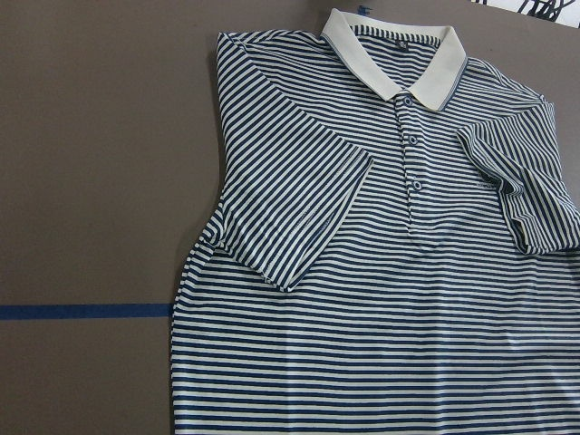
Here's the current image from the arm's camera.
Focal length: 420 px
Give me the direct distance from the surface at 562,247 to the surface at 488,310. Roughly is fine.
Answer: Approx. 12 cm.
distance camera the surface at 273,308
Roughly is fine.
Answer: Approx. 34 cm.
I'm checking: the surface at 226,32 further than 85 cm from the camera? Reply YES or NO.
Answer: NO.
